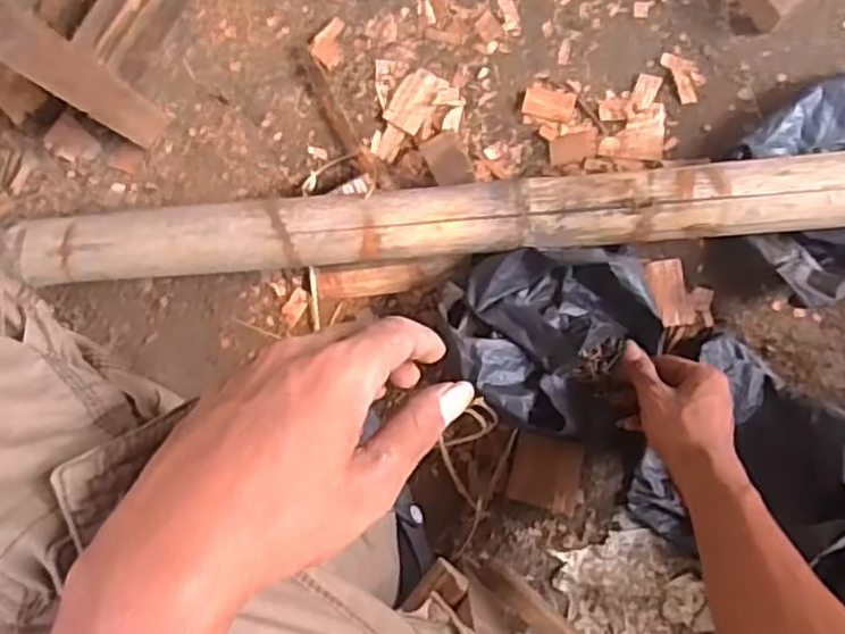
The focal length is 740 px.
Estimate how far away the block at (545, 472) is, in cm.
66.3
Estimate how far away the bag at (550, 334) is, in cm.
64.8
